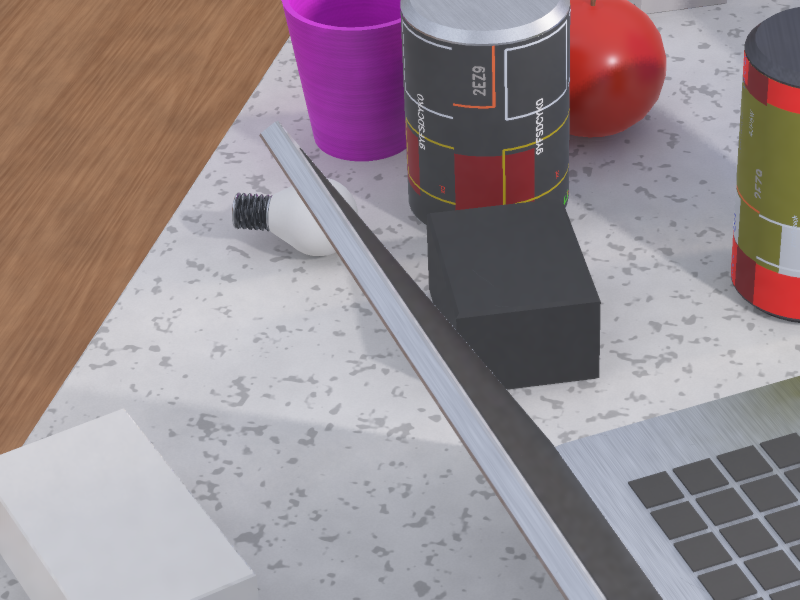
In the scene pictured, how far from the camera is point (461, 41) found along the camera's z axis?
95.0 centimetres

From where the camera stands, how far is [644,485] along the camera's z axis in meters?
0.86

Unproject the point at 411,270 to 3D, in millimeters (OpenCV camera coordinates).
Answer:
(5, -13, 1000)

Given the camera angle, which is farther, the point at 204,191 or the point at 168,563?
the point at 204,191

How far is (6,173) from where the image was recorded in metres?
2.33

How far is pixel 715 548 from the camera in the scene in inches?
32.57

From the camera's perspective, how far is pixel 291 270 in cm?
100.3

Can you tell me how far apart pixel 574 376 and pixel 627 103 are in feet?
0.58

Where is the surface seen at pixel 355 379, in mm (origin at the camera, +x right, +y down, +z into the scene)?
(-19, 33, 938)

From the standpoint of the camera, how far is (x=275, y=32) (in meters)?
2.55

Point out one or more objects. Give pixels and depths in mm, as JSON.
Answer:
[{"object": "block", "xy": [517, 290], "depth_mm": 913}, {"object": "cup", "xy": [351, 74], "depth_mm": 1038}]

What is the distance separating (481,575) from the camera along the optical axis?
839 mm

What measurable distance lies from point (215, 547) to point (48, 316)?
1.35 meters

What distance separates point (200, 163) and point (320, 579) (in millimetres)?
1524

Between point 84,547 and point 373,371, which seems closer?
point 84,547

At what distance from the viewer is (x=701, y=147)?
1.07 meters

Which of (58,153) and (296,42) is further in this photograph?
(58,153)

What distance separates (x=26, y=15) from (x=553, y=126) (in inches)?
67.45
